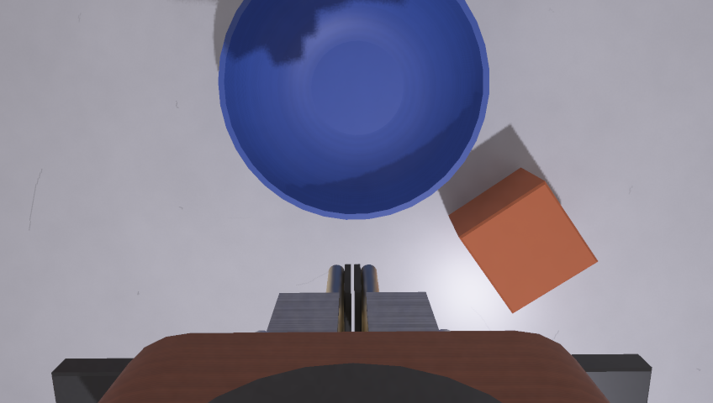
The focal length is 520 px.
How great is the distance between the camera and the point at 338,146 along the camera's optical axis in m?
0.301

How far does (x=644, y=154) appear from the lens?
29.6cm

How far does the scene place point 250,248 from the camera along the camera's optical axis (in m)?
0.322

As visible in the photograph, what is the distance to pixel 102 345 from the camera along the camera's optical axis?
0.342 m

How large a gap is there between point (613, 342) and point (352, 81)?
0.223 metres

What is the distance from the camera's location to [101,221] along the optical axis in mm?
325

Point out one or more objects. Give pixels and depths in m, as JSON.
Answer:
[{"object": "bowl", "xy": [353, 99], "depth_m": 0.296}, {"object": "block", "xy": [521, 238], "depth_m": 0.260}]

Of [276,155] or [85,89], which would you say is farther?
[85,89]

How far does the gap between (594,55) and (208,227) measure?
24.4cm

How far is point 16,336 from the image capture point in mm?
345

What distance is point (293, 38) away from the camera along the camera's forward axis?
28.5cm

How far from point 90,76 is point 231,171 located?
0.324 feet

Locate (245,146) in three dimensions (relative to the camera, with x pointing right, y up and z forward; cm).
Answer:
(-5.7, 2.8, 26.8)

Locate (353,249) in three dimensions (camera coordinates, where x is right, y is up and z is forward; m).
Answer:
(-0.002, -0.029, 0.318)

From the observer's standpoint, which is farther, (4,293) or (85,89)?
(4,293)

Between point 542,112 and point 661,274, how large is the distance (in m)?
0.121

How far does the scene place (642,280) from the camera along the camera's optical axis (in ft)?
1.020

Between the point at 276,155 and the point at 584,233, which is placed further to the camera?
the point at 584,233
